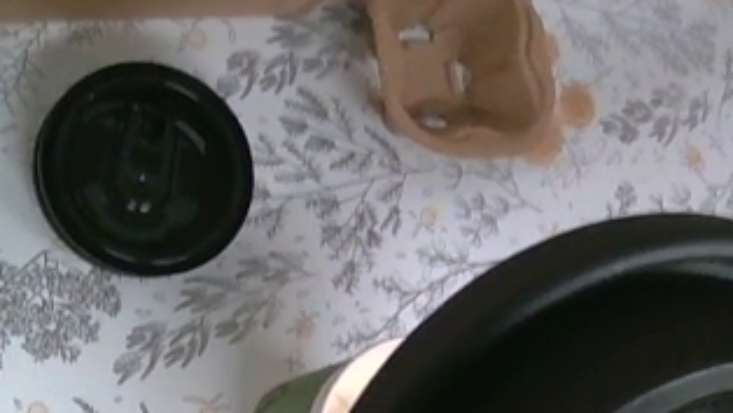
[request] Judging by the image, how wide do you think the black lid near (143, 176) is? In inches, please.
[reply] Something like 4 inches.
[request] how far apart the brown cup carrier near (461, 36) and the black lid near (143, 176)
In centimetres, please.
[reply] Around 21 centimetres, point to point.
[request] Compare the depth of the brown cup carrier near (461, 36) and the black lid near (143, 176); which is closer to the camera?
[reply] The black lid is closest.
